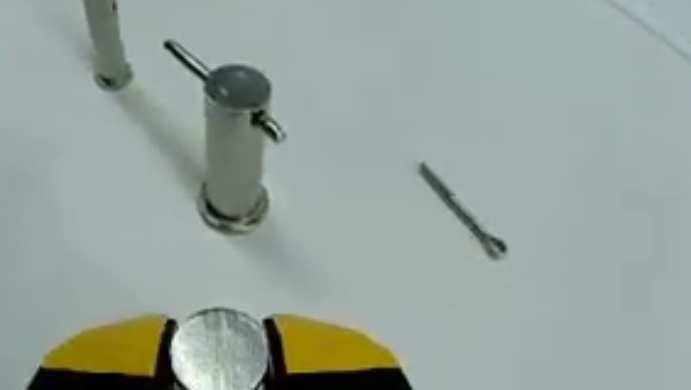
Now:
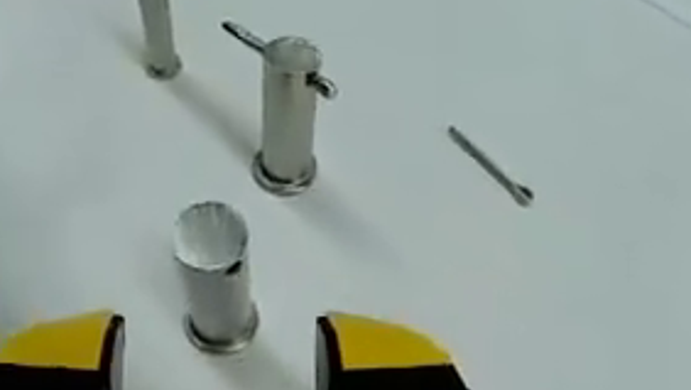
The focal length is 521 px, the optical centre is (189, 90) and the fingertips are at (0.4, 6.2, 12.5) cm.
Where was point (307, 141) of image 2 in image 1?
[255, 177]
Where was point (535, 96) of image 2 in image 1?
[517, 131]
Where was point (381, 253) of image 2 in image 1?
[337, 299]
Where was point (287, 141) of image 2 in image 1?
[233, 175]
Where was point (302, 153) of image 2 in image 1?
[250, 188]
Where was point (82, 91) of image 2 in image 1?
[22, 99]
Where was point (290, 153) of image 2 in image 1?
[236, 188]
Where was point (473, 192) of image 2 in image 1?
[441, 240]
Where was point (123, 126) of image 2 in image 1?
[66, 140]
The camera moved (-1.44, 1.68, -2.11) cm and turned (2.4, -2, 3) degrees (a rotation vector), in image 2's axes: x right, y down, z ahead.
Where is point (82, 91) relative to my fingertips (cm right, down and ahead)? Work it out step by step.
Match in image 1: (22, 99)
Lens distortion: too large to triangulate
Depth by eye ≈ 26.1 cm
Right of the camera = (x - centre x) * depth / focal length = (82 - 189) * 26.1 / 521 = -5.4 cm
Down from the camera = (y - centre y) * depth / focal length = (91 - 90) * 26.1 / 521 = 0.1 cm
Offset = (right, down, depth) - fingertips = (-5.4, 0.1, 26.1) - (0.4, 6.2, 12.5) = (-5.8, -6.1, 13.6) cm
Between the fingers? no
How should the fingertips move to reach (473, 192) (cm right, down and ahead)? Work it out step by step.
Match in image 1: (441, 240)
Lens distortion: noticeable, but triangulation still works here
With the camera's turn undone = (441, 240) rotated by (-2.4, 2, -3) degrees = (476, 253)
Shift in y = 253 - 192 = 61 px
Pixels from centre = 253 - 90 = 163 px
Depth = (focal length * move down - pixels from centre * move ahead) / shift = (521 * 1.68 - 163 * (-2.11)) / 61 = (875.28 - (-343.93)) / 61 = 1219.21 / 61 = 20.0 cm
Right of the camera ≈ 12.4 cm
Down from the camera ≈ 4.5 cm
Offset = (right, down, depth) - fingertips = (12.4, 4.5, 20.0) - (0.4, 6.2, 12.5) = (12.0, -1.7, 7.5) cm
Between the fingers? no
